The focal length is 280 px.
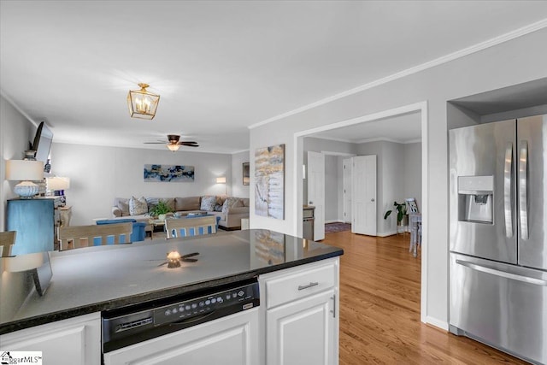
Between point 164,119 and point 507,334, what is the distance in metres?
5.17

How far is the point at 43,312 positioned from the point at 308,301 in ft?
3.60

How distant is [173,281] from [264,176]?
13.0 ft

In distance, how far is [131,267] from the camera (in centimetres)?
129

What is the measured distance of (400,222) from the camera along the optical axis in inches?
277

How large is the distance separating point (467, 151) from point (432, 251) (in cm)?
95

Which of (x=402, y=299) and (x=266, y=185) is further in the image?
(x=266, y=185)

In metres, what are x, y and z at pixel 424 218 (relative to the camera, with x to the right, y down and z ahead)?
(1.44, 0.34, 2.65)

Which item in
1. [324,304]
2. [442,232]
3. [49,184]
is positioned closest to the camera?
[324,304]

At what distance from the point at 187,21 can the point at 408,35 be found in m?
1.64

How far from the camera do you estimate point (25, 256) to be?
1486 mm

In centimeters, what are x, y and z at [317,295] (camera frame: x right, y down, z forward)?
(24, 61, 149)

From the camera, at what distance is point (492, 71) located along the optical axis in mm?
2205

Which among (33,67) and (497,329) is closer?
(497,329)

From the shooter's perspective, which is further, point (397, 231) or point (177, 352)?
point (397, 231)

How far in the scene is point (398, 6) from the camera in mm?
1787

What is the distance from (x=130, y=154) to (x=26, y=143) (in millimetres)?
3386

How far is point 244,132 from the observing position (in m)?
6.21

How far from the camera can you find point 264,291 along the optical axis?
130 cm

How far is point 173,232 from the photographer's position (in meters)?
2.48

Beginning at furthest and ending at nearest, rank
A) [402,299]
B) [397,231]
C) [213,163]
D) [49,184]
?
[213,163], [397,231], [49,184], [402,299]

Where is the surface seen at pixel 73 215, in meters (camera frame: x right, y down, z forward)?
(-5.25, 0.87, 7.27)

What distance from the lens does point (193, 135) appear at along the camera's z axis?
655cm
